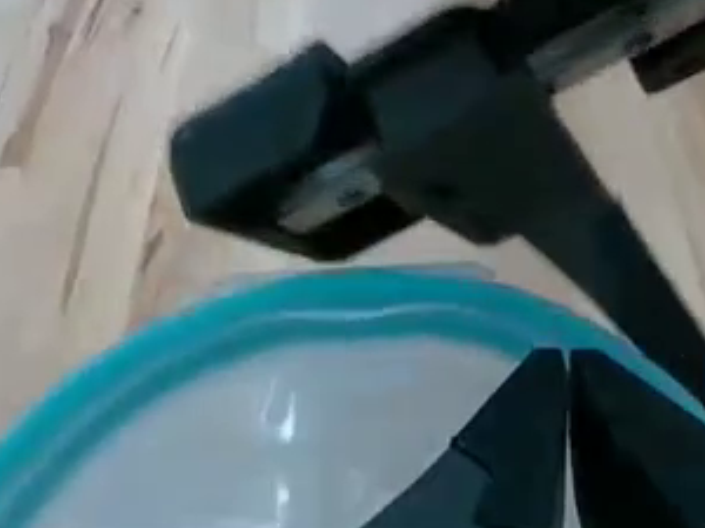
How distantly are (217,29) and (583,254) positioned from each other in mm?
219

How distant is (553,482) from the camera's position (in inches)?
2.58

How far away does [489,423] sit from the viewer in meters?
0.079

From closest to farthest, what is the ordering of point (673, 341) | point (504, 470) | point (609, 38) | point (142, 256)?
point (504, 470), point (673, 341), point (609, 38), point (142, 256)

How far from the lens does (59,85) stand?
10.72 inches

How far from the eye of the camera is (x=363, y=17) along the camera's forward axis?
0.988 feet

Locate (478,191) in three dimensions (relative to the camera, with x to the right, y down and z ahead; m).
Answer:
(0.020, -0.011, 0.116)

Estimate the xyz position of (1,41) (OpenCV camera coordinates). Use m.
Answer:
(-0.117, -0.076, 0.286)

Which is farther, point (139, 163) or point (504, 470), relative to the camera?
point (139, 163)

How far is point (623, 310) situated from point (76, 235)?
172 mm

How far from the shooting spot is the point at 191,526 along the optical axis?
0.557 ft

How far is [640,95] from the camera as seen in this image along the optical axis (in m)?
0.272

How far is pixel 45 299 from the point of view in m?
0.220

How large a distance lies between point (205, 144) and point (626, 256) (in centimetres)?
7.4

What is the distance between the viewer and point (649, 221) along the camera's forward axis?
233mm

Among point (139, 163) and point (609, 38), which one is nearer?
point (609, 38)

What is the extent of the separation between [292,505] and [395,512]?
0.114 metres

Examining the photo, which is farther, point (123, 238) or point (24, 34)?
point (24, 34)

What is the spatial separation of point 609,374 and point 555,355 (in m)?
0.010

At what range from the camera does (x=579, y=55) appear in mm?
136

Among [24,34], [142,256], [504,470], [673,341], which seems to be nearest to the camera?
[504,470]

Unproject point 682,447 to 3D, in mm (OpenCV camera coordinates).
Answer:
(32, 18, 69)

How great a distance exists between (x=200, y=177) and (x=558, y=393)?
7.7 cm
